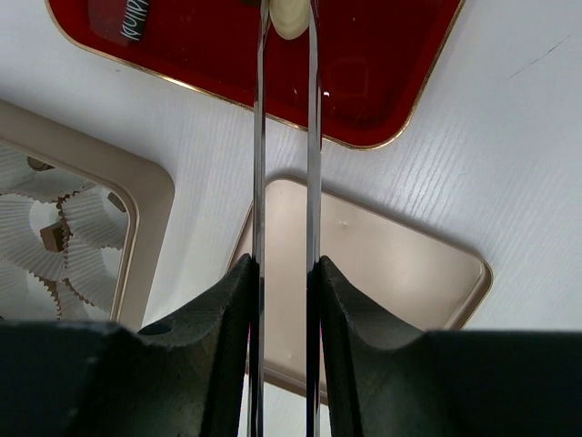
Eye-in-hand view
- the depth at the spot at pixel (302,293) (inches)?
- 11.6 inches
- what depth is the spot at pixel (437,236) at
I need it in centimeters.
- 26.1 centimeters
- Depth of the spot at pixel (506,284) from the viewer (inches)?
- 10.6 inches
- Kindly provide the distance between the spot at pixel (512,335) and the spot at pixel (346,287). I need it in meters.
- 0.075 meters
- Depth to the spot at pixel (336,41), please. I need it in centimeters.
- 22.3 centimeters
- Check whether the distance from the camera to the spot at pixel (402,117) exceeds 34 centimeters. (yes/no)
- no
